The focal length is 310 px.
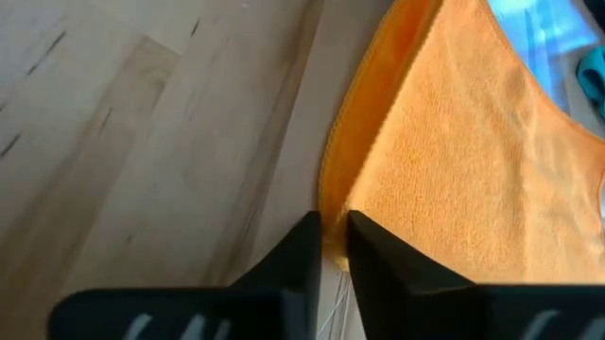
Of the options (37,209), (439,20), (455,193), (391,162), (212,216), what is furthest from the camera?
(439,20)

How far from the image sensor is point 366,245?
0.080 metres

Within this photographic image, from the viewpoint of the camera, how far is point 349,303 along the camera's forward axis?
0.108 m

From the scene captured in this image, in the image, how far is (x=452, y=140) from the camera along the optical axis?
167 mm

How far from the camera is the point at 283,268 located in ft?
0.212

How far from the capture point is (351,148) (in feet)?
0.403

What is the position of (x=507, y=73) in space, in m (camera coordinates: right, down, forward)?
(0.145, -0.071, 0.220)

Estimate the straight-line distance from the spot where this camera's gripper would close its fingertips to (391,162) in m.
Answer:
0.044

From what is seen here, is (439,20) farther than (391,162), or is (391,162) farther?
(439,20)

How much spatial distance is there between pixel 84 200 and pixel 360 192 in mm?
88

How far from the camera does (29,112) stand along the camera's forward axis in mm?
70

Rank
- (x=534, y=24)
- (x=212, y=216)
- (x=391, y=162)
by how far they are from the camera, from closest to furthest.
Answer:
1. (x=212, y=216)
2. (x=391, y=162)
3. (x=534, y=24)

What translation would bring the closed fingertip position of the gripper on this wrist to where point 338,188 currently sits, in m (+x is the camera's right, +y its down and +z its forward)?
(0.001, -0.012, 0.006)

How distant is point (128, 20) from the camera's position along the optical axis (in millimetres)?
86

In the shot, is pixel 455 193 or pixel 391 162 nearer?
pixel 391 162

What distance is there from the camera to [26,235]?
65 millimetres

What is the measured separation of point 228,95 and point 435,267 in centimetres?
7.7

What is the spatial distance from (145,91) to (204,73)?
0.063 feet

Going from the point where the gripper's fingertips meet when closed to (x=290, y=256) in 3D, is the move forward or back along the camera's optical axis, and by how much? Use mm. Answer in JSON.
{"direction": "back", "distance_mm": 39}

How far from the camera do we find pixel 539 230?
199 millimetres

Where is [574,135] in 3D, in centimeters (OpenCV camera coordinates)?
(23.0, -3.1, 26.1)

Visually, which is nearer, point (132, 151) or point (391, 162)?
point (132, 151)

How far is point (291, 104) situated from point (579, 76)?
419 millimetres

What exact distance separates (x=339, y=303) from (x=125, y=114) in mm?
89

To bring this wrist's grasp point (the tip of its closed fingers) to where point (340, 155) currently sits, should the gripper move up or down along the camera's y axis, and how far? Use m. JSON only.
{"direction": "up", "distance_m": 0.025}

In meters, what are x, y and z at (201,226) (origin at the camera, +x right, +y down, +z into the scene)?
(-0.030, 0.016, 0.086)

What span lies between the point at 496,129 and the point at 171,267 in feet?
0.663
